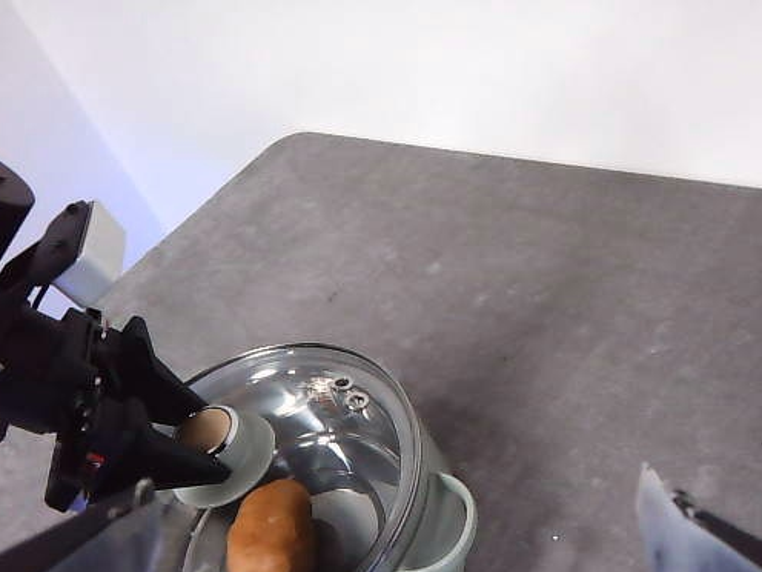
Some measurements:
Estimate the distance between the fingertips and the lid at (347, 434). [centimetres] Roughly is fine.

40 cm, roughly.

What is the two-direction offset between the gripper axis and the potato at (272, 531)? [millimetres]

In the gripper frame, pointing the fingers straight at the potato at (272, 531) calls for a shift of 88 mm left and 197 mm down.

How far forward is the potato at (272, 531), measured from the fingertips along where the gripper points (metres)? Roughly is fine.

Approx. 0.28 m.

